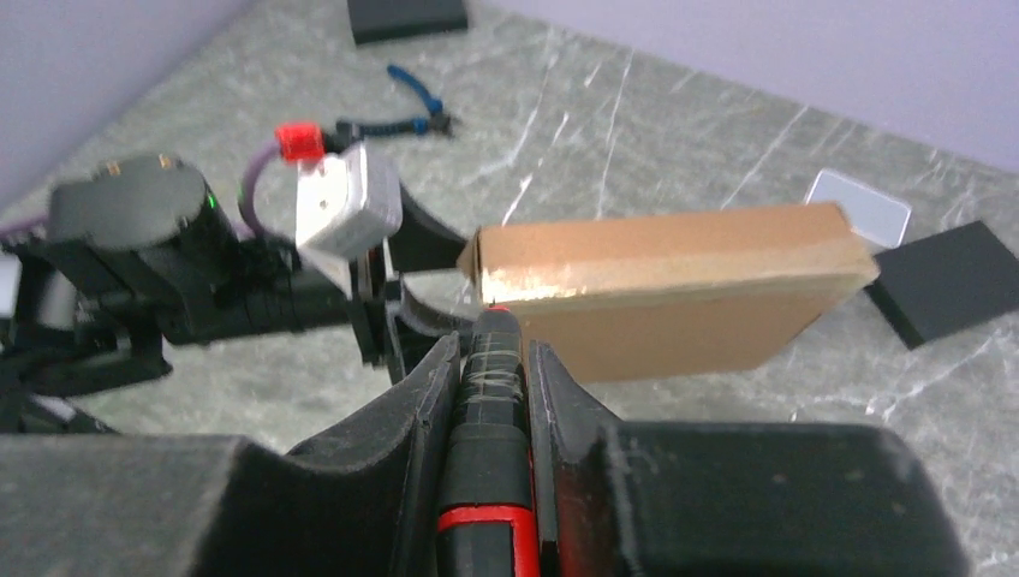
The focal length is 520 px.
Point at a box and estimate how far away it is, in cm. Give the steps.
Pixel: (669, 295)
Opposite edges: (508, 306), (870, 281)
Size in pixels = sqrt((870 - 508)^2 + (306 - 281)^2) = 363 px
Physical size ≈ 24.3 cm
Distance from the camera = focal length * physical size / size in pixels = 520 * 24.3 / 363 = 34.8 cm
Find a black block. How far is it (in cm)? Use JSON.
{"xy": [942, 289], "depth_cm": 52.2}
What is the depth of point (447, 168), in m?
0.61
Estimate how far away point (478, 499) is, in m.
0.09
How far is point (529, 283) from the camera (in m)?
0.33
